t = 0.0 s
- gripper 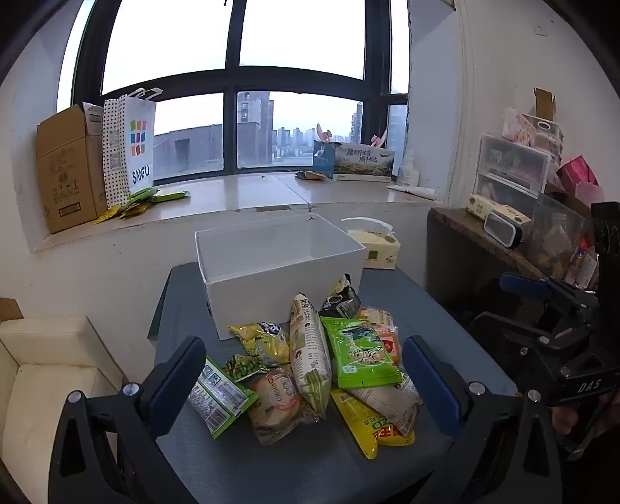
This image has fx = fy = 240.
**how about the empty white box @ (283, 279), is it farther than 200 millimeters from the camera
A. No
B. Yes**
B.

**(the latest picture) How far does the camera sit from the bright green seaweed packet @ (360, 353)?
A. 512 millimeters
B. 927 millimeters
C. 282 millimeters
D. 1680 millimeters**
C.

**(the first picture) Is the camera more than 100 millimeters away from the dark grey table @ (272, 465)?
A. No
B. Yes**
B.

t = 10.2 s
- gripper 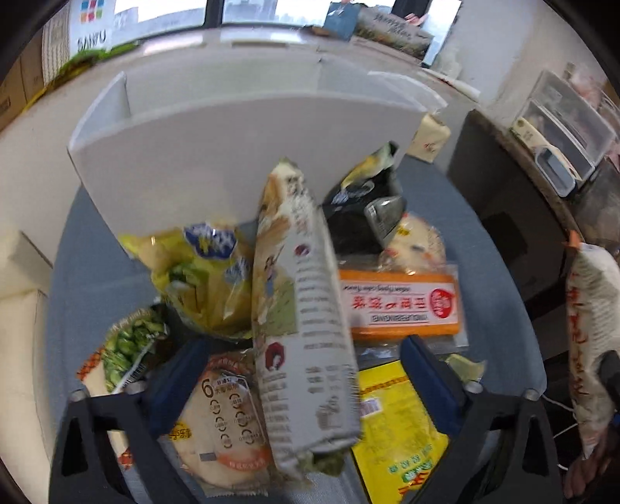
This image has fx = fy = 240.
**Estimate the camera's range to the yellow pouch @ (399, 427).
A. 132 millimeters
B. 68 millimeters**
A.

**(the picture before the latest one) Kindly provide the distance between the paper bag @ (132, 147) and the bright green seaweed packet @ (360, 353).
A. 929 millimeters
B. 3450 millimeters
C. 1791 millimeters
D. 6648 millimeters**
A.

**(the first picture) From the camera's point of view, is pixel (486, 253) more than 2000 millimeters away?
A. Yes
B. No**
B.

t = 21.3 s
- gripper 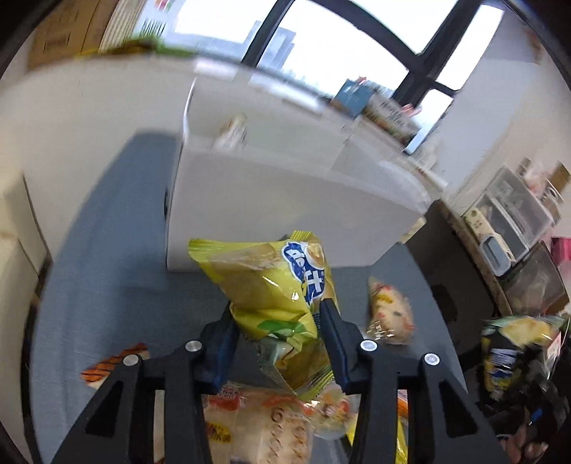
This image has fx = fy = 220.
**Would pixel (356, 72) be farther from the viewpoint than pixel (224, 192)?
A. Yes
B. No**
A.

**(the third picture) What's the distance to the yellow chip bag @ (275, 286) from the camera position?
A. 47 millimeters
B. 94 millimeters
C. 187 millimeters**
B.

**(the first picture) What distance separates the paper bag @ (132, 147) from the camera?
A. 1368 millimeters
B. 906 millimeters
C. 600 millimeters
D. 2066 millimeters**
C.

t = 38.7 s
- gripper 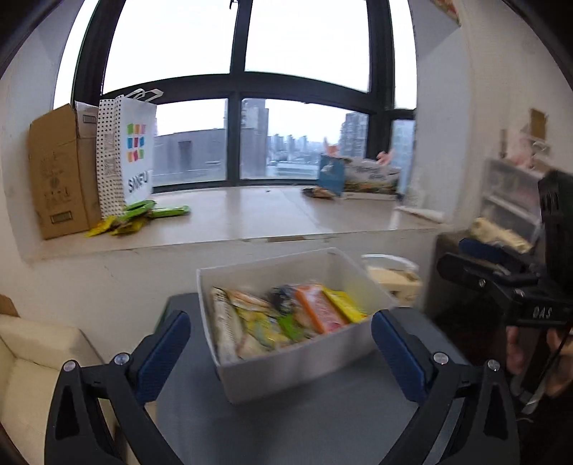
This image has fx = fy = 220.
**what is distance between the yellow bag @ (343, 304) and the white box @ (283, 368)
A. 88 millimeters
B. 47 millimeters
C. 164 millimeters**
C.

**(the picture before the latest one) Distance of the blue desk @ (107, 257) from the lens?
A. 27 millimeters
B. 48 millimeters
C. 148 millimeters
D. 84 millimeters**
C.

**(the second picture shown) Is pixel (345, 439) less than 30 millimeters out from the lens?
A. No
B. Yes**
A.

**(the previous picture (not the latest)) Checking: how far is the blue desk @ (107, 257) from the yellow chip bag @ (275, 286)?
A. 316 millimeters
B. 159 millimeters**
B.

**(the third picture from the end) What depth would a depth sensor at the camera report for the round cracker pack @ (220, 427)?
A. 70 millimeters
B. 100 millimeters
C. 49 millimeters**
B.

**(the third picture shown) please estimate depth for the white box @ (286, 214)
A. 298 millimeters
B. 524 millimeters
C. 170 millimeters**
C.

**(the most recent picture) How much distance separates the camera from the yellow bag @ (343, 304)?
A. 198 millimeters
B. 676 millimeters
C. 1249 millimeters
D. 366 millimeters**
D.

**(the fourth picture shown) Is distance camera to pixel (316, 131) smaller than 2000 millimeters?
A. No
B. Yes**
B.

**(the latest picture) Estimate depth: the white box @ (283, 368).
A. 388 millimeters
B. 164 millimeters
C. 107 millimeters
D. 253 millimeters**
D.

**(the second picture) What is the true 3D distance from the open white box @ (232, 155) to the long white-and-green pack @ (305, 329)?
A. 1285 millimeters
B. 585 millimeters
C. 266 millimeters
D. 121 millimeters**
D.

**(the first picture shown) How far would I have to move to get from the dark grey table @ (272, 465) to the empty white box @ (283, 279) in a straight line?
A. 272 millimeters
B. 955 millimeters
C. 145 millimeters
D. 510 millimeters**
A.

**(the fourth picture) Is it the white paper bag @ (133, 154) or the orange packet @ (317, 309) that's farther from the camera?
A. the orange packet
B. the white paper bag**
B.

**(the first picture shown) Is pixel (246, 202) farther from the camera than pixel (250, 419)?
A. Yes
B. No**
A.

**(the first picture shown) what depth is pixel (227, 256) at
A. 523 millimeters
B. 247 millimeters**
A.

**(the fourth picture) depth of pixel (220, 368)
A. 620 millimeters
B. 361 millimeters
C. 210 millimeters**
C.

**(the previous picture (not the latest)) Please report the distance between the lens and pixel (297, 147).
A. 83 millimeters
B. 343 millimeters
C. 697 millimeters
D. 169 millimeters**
B.

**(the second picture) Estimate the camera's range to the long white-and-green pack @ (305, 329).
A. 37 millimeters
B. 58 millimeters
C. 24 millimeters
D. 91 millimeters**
D.

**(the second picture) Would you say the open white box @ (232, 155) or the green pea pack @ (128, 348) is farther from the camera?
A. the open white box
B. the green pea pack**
A.

